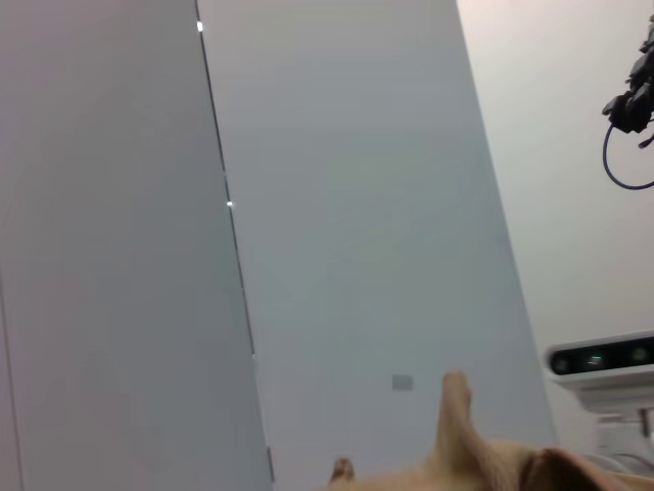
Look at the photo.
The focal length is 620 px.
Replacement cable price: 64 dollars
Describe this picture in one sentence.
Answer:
Large pale grey panels fill most of the view, with a tan, soft-looking item at the bottom and a camera-like device with dark lenses at the right.
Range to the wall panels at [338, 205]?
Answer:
36.1 inches
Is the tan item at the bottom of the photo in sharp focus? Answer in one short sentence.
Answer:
No, it looks rather blurry.
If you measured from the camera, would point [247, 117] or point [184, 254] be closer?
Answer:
point [184, 254]
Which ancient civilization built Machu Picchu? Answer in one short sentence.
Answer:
Machu Picchu was built by the Inca.
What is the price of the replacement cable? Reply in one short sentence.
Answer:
The replacement cable costs 64 dollars.
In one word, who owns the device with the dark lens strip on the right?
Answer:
Unknown
